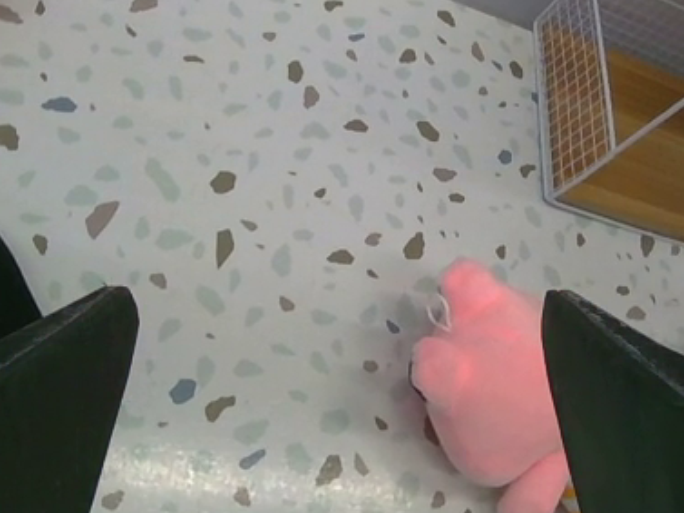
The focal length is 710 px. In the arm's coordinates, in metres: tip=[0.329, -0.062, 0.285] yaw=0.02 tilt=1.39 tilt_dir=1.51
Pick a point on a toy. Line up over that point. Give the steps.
Toy: at (479, 370)
Where the gripper would land: (142, 484)
Gap right in the picture ≈ 0.159 m
Gap up in the picture ≈ 0.057 m
Picture right, in the arm's axes = (cos(yaw), sin(yaw)) = (cos(0.02), sin(0.02)) = (1.000, 0.020)
Picture up, in the arm's axes = (-sin(yaw), cos(yaw)) = (-0.020, 1.000)
Move = gap right · picture right + gap up · picture up = 0.159 · (1.000, 0.020) + 0.057 · (-0.020, 1.000) = (0.158, 0.060) m
Goal = tip + move = (0.329, -0.062) + (0.158, 0.060) = (0.487, -0.002) m
Length of the move = √(0.158² + 0.060²) = 0.169 m
Lined up to begin with (within 0.02 m)? 0.169 ≥ 0.02, so no
